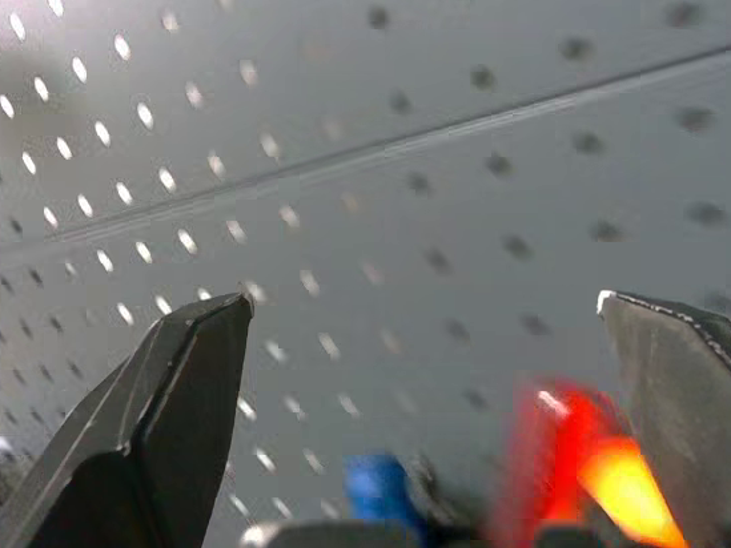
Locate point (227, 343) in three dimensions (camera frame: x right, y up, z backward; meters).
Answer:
(-0.023, -0.012, -0.090)

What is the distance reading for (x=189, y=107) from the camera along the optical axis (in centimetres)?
20.4

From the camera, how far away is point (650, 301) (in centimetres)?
9.0

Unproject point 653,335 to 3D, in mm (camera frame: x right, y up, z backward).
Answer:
(47, -10, -85)

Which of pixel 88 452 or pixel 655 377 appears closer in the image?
pixel 88 452

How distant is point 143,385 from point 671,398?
0.077 m

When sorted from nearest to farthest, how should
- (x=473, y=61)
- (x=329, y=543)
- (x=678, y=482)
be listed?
1. (x=329, y=543)
2. (x=678, y=482)
3. (x=473, y=61)

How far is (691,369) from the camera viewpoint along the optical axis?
0.075m

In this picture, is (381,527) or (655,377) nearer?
(381,527)

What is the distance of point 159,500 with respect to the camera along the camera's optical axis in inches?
2.62

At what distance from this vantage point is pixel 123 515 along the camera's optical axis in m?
0.064

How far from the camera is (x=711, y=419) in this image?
7.0 cm

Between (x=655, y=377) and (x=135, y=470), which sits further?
(x=655, y=377)

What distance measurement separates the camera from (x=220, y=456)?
0.084 m

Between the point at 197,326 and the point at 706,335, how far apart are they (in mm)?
75

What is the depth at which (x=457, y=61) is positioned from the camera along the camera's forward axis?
0.550ft

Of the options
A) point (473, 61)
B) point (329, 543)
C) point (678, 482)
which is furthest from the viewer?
point (473, 61)

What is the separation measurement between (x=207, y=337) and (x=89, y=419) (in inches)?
0.80

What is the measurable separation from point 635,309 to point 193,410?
0.245 feet

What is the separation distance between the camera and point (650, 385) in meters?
0.086

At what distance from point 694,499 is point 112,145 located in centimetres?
23.1

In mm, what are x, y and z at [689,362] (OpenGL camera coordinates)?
(48, -13, -75)
